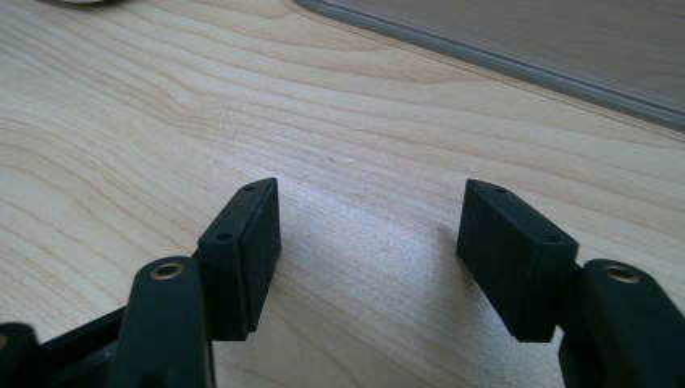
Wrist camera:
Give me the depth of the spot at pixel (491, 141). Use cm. 12.9 centimeters.
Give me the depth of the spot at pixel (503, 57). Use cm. 15.1 centimeters.
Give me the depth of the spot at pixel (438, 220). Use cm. 11.4 centimeters.
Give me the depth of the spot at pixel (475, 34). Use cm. 15.8 centimeters.
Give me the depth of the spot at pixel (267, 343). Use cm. 9.5 centimeters.
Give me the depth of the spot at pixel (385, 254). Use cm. 10.8 centimeters.
